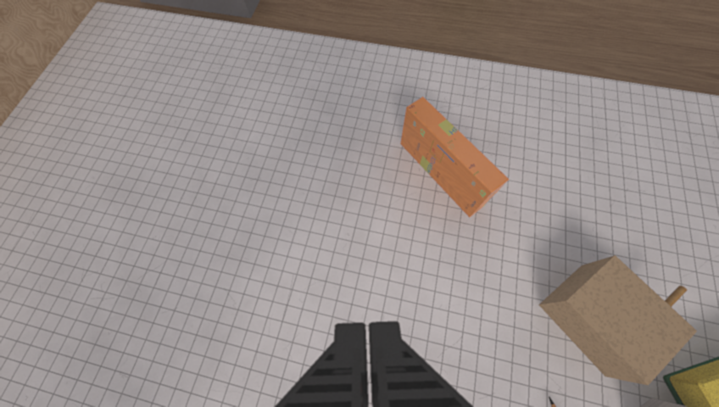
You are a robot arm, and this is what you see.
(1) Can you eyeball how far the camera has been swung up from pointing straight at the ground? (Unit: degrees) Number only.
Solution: 22
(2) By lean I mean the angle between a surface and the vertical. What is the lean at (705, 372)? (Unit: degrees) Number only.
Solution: 0
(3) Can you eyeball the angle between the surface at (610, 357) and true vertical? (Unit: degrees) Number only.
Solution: 0
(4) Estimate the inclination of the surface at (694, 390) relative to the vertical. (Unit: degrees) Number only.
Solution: 0
